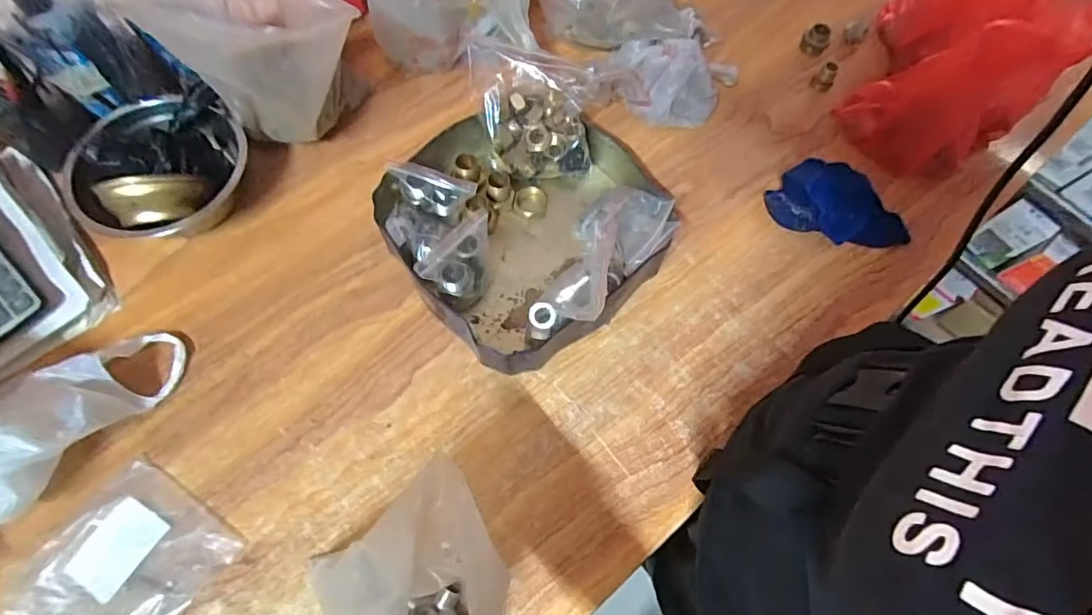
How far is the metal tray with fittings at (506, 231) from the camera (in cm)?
54.3
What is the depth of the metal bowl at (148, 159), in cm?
54.1
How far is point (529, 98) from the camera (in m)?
0.509
